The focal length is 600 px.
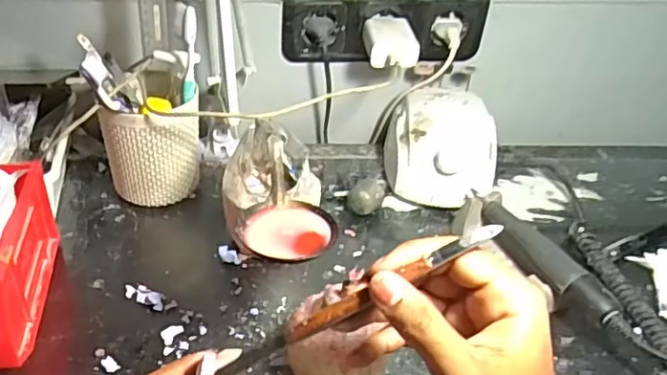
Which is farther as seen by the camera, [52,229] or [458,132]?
[458,132]

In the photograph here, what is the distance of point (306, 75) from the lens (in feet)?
2.28

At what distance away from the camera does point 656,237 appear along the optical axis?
2.023 feet

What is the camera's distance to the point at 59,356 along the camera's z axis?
43.0cm

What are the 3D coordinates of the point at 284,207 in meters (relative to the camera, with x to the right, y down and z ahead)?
(-0.037, 0.015, 0.446)

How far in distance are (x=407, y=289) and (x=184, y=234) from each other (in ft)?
1.01

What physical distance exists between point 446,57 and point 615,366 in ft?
1.14

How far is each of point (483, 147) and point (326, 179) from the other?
16.3 centimetres

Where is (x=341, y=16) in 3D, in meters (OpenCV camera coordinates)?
(0.006, -0.180, 0.659)

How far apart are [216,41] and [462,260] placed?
0.35 meters

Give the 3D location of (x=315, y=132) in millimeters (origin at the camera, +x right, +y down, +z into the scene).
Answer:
(-23, -66, 737)

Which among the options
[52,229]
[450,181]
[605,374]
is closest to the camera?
[605,374]

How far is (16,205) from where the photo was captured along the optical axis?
0.44 metres

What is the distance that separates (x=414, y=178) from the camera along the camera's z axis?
2.025 feet

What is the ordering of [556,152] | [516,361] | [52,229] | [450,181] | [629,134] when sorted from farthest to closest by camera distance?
1. [629,134]
2. [556,152]
3. [450,181]
4. [52,229]
5. [516,361]

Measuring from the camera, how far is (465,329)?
33.8 centimetres

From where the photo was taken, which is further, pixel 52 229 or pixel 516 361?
pixel 52 229

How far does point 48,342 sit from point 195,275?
0.440ft

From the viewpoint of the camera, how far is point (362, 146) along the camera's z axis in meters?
0.72

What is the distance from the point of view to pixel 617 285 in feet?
1.77

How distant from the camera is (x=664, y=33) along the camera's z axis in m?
0.79

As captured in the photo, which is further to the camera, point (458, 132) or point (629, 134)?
point (629, 134)

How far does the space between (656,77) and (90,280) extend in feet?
2.36
